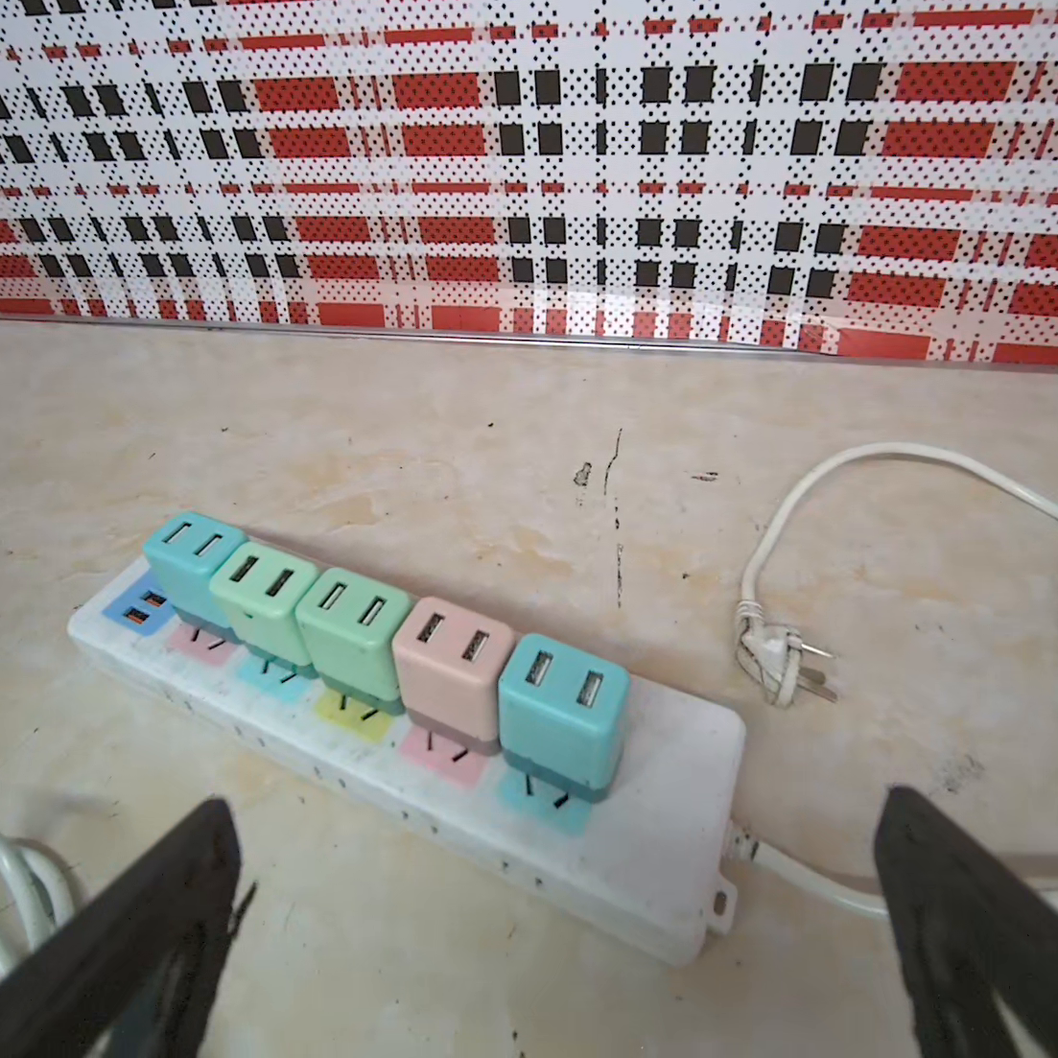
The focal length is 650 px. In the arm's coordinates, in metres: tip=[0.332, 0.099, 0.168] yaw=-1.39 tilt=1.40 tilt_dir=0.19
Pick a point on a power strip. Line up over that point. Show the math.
Power strip: pixel (672, 795)
Spot straight below the gripper: below the image
Gap right in the image ≈ 0.041 m
Gap up in the image ≈ 0.072 m
Image right, in the arm's axes = (cos(yaw), sin(yaw)) = (cos(-1.39), sin(-1.39)) = (0.180, -0.984)
Image up, in the arm's axes = (-sin(yaw), cos(yaw)) = (0.984, 0.180)
Move = gap right × image right + gap up × image up = 0.041 × (0.180, -0.984) + 0.072 × (0.984, 0.180) = (0.078, -0.027) m
Goal = tip + move = (0.332, 0.099) + (0.078, -0.027) = (0.410, 0.072) m
Length of the move = √(0.078² + (-0.027)²) = 0.083 m
Lined up already (within 0.02 m)? 0.083 ≥ 0.02, so no
